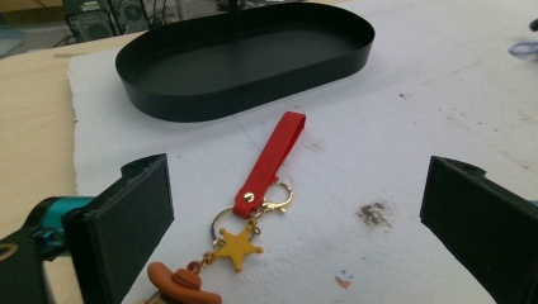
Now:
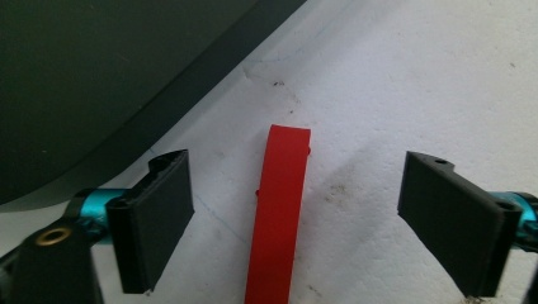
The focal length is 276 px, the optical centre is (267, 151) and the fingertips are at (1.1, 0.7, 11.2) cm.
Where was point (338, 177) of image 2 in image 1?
[315, 141]
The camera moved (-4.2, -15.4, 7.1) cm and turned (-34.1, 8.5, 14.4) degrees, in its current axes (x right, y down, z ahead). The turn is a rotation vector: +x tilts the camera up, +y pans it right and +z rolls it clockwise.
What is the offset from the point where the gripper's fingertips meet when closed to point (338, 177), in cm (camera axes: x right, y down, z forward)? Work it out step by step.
In image 1: (315, 141)
Lens distortion: small
Without the rotation = (315, 141) rotated by (34.1, -8.5, -14.4) degrees = (250, -58)
Disparity in y = -58 - 177 = -235 px
Pixels from centre = -58 - 151 = -209 px
Depth = (focal length * move down - pixels from centre * move ahead) / disparity = (276 * (-15.4) - (-209) * 7.1) / (-235) = (-4250.4 - (-1483.9)) / (-235) = -2766.5 / (-235) = 11.8 cm
Right of the camera = (x - centre x) * depth / focal length = (338 - 267) * 11.8 / 276 = 3.0 cm
Down from the camera = (y - centre y) * depth / focal length = (177 - 151) * 11.8 / 276 = 1.1 cm
Offset = (right, down, depth) - fingertips = (3.0, 1.1, 11.8) - (1.1, 0.7, 11.2) = (1.9, 0.4, 0.6) cm
Between the fingers? yes
